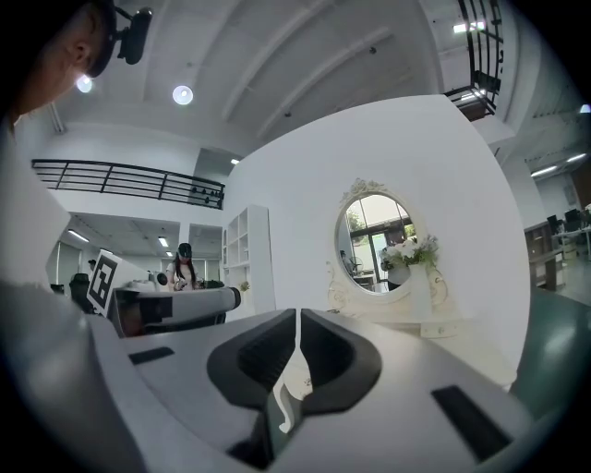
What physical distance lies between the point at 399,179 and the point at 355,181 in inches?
10.34

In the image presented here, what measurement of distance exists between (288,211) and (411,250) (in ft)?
3.404

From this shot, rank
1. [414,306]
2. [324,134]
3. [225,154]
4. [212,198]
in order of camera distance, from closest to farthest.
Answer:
[414,306], [324,134], [212,198], [225,154]

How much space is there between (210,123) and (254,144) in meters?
1.832

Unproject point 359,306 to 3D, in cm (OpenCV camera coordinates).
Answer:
(35.3, 37.2, 72.2)

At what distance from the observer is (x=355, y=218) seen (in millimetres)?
806

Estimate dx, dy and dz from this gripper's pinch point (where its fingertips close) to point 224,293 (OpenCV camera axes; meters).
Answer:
(-0.063, -0.003, 0.015)

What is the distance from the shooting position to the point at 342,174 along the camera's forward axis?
0.897m

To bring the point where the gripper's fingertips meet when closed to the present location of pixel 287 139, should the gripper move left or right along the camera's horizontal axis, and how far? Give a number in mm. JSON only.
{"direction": "left", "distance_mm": 116}

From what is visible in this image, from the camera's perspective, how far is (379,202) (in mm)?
704

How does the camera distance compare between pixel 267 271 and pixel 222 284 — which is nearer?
pixel 267 271

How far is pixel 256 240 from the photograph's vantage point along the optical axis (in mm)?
1439

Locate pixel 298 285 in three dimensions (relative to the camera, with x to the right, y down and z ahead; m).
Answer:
(0.008, 0.366, 1.113)

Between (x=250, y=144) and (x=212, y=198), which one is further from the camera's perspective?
(x=250, y=144)

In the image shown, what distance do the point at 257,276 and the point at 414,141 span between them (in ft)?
5.316

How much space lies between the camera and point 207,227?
3175mm

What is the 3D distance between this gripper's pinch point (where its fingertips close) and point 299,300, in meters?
1.070

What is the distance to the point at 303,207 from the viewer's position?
1.153 metres

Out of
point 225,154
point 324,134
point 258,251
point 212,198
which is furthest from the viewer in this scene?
point 225,154

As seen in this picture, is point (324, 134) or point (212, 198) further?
point (212, 198)

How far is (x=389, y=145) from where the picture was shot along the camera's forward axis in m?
0.666

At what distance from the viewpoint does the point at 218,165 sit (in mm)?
4632

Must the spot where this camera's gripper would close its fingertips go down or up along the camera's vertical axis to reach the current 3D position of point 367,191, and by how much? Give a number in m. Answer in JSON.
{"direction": "up", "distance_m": 0.341}

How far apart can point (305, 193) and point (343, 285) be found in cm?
79.1

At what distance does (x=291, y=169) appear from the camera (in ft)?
4.397

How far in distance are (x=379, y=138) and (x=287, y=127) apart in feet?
17.864

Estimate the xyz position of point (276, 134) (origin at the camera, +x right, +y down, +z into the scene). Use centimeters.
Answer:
(-85.3, -429.9, 482.4)
